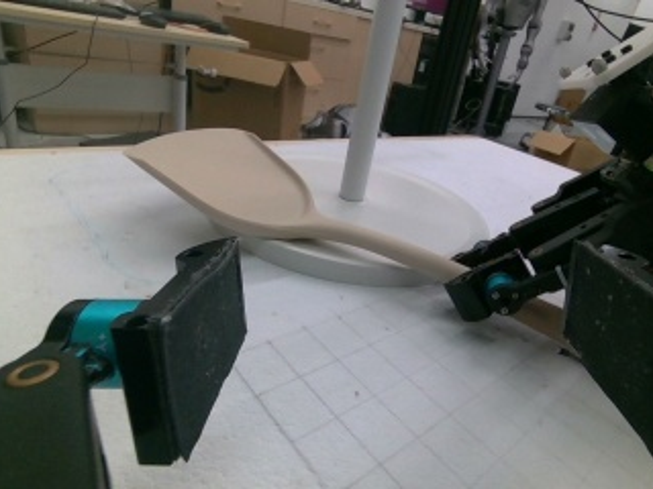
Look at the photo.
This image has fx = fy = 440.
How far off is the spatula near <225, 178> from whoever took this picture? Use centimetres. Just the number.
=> 27.6
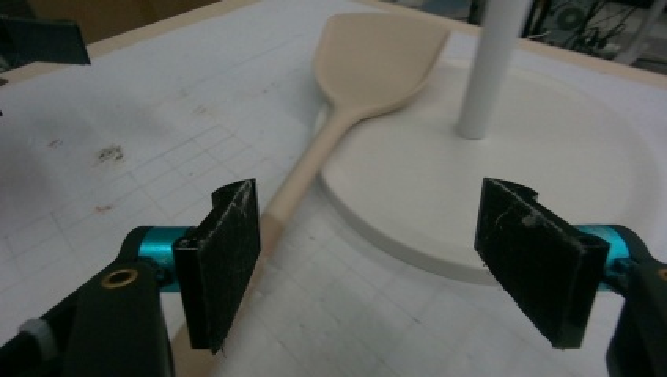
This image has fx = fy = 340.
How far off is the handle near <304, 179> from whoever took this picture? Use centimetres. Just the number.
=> 19.6
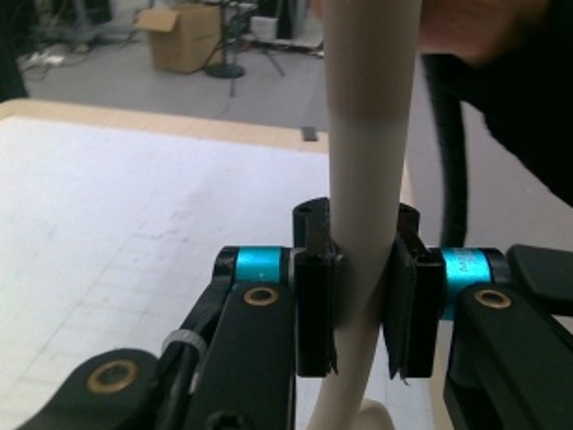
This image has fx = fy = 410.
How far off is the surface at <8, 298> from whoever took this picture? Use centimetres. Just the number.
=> 29.2
